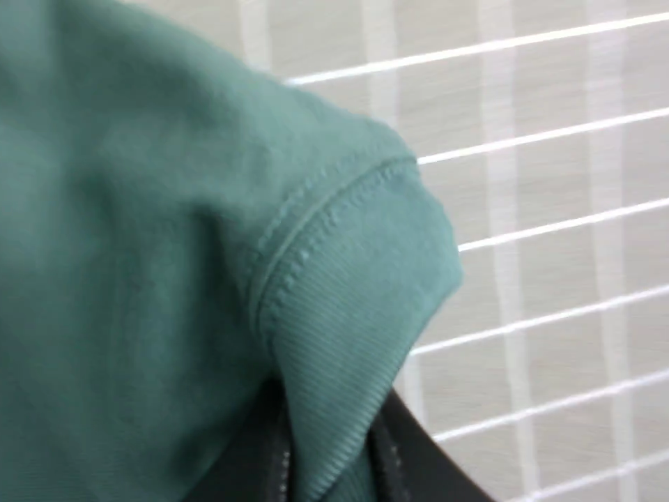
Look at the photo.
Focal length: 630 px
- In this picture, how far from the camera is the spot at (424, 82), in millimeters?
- 262 mm
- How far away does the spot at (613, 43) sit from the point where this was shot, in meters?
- 0.280 m
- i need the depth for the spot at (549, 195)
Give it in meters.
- 0.282 m
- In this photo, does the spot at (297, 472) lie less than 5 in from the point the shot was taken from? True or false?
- true
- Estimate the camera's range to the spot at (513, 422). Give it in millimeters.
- 290 mm
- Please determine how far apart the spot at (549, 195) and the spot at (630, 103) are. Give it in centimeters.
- 5.4 cm
